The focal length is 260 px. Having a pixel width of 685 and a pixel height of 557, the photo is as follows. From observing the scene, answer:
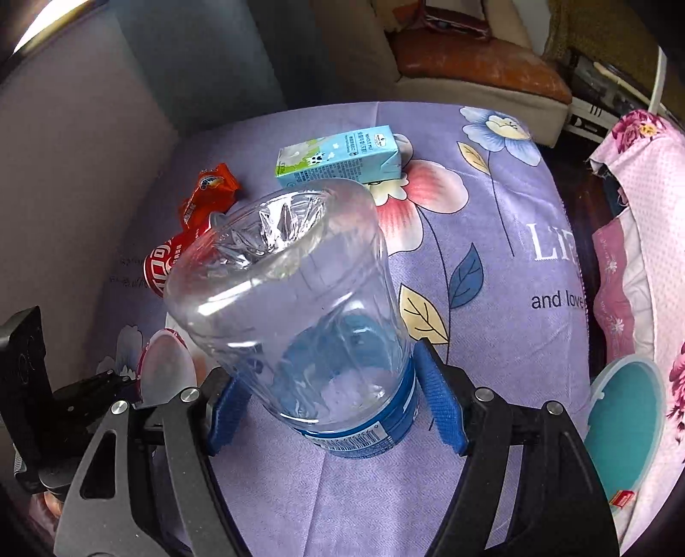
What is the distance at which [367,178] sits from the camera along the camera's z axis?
0.25 meters

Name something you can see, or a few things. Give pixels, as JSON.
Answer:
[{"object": "teal lid", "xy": [624, 420]}, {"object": "clear plastic bottle", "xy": [291, 308]}]

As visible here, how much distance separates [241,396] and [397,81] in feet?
3.03

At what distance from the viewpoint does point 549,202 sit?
7.82 inches

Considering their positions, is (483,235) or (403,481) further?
(483,235)

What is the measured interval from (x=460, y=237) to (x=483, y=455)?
19.4 cm

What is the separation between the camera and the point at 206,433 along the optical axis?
0.203 ft

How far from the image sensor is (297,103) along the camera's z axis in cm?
51.2

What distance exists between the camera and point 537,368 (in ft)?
0.49

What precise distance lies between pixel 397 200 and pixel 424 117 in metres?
0.16

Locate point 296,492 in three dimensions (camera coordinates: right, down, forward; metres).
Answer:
(-0.032, 0.165, 0.148)

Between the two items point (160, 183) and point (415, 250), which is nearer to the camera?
point (415, 250)

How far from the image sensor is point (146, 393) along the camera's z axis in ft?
0.49

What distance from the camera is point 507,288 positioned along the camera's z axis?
0.18 metres

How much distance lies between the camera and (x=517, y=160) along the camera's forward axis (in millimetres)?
231

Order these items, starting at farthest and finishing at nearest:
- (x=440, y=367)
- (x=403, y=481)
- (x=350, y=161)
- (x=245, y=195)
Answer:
(x=245, y=195), (x=350, y=161), (x=403, y=481), (x=440, y=367)

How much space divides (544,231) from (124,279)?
512mm

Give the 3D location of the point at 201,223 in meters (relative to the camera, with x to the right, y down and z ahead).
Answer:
(-0.124, -0.048, 0.212)
